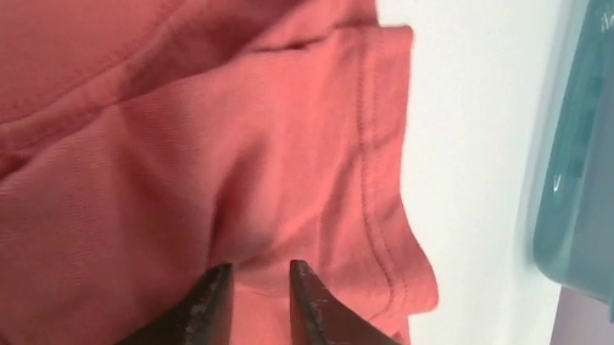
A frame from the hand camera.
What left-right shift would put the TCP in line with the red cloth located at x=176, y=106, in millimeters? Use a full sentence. Measured sideways from the fingers, the position of the red cloth located at x=176, y=106 is 21 mm to the left.
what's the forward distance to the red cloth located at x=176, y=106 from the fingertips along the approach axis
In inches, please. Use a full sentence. The red cloth located at x=176, y=106 lies ahead of the gripper tips, along the gripper axis, by 0.8 in.
